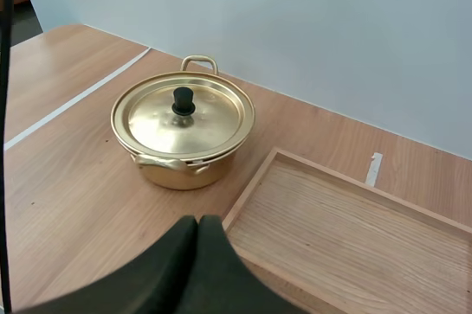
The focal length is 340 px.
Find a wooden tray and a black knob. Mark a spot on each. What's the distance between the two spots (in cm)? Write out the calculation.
Wooden tray: pixel (375, 261), depth ~ 35.1 cm
Black knob: pixel (184, 107), depth ~ 39.4 cm
Difference in the image plane ~ 26.5 cm
Depth difference = 39.4 - 35.1 = 4.3 cm
Straight-line distance = sqrt(difference in the image plane**2 + depth difference**2) = sqrt(26.5**2 + 4.3**2) = 26.8 cm
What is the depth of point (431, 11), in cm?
39.3
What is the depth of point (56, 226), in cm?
36.5
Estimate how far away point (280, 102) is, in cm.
55.6
